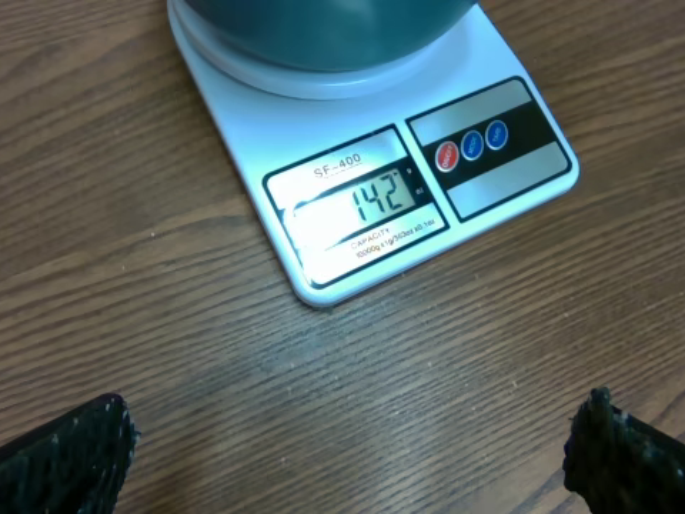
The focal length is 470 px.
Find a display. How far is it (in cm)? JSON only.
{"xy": [327, 219], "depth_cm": 20.3}
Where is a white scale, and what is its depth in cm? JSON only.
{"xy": [397, 154], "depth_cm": 21.4}
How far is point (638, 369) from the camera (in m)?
0.213
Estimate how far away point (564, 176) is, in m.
0.224
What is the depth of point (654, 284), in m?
0.227
